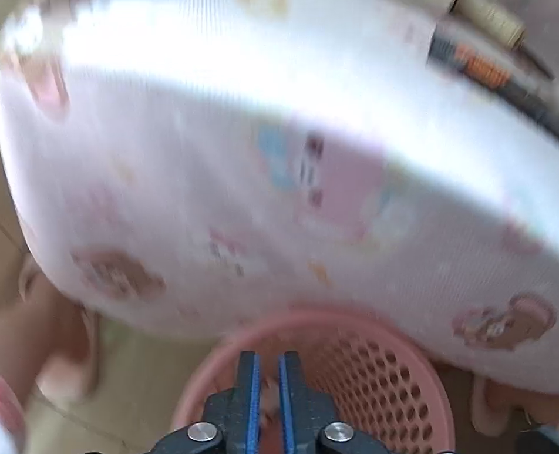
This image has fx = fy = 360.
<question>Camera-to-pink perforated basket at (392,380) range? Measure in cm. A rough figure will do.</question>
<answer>About 32 cm.</answer>
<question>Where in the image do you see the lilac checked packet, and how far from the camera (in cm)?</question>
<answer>I can't see the lilac checked packet here.</answer>
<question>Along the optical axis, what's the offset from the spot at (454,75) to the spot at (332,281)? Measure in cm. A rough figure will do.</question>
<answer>About 6 cm.</answer>
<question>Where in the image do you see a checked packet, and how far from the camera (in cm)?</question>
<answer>The camera can't see the checked packet from here.</answer>
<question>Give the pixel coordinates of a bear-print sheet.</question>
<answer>(209,110)</answer>
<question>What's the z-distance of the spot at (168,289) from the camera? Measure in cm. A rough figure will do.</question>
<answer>About 30 cm.</answer>
